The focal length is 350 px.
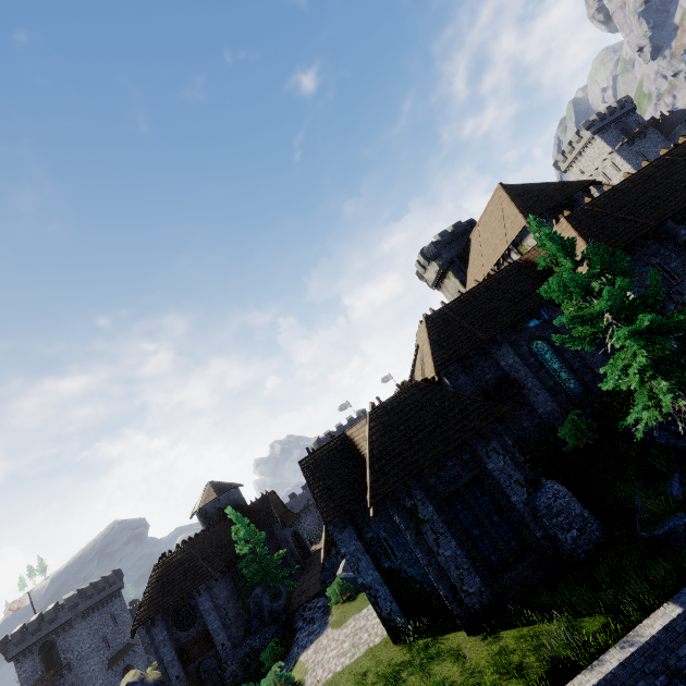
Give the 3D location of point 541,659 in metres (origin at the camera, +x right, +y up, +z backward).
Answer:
(6.02, -9.57, -10.47)

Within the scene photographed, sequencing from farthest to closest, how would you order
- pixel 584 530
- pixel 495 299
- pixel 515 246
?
pixel 515 246 > pixel 495 299 > pixel 584 530

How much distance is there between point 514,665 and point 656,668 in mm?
3627

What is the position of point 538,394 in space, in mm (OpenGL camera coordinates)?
(10206, -2706, -18102)

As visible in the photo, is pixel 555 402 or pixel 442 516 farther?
pixel 555 402

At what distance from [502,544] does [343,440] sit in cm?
878

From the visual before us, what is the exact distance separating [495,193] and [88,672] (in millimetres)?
79640

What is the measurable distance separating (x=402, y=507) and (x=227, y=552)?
2453cm

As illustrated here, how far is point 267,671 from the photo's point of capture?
77.6 ft

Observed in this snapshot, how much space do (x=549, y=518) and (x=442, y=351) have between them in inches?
349

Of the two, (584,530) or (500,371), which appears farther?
(500,371)

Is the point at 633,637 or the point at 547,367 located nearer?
the point at 633,637

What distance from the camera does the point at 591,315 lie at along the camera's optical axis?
12130 millimetres

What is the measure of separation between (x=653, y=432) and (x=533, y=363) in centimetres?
673

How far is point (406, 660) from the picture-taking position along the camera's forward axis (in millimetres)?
14105

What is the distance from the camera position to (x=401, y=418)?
16241 millimetres

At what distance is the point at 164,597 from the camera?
2708 cm

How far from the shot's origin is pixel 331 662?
1750 cm

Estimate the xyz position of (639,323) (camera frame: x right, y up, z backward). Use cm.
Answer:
(926, 59, -1082)

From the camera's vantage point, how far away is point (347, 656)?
17097 millimetres

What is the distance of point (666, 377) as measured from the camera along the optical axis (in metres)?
11.1

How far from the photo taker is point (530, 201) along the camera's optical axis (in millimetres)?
28868

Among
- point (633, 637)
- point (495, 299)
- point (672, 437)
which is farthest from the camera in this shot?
point (495, 299)
